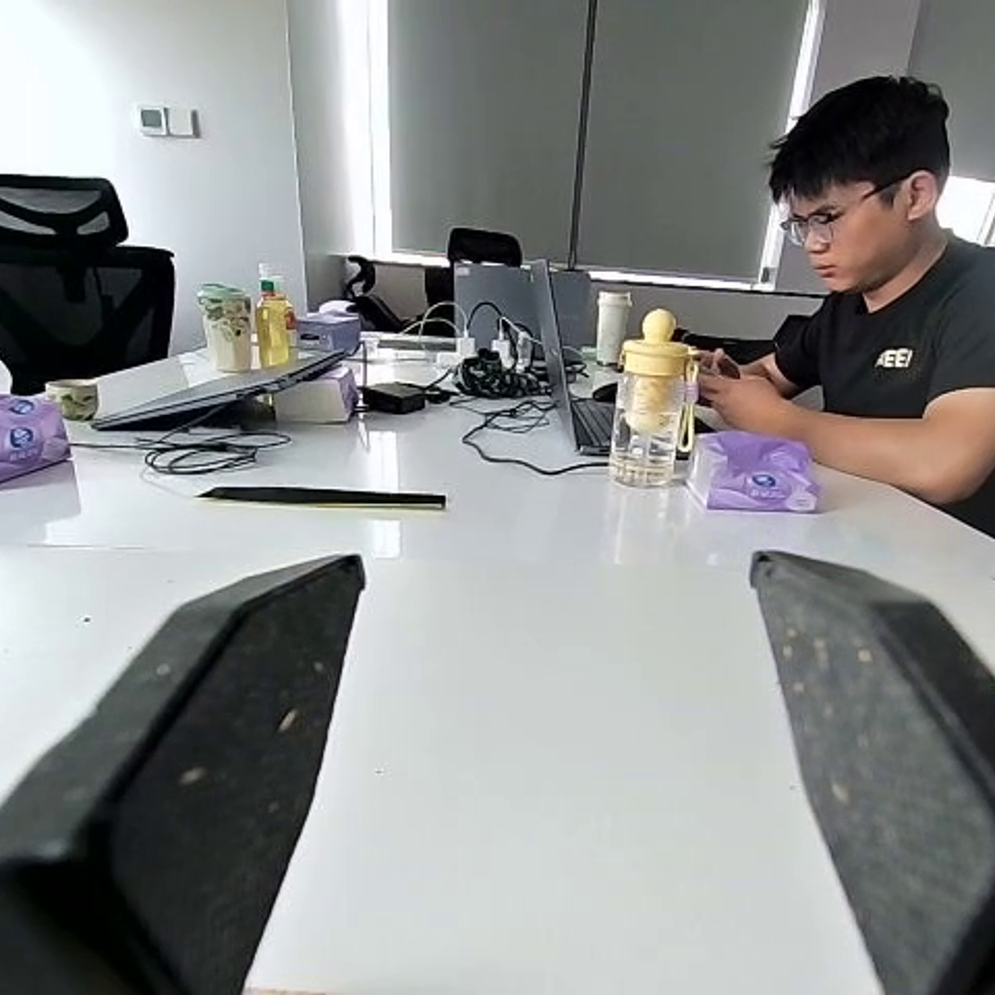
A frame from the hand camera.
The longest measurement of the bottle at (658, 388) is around 7.3 inches.
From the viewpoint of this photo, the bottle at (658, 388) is 26.6 inches away.
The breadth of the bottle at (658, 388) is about 3.2 inches.
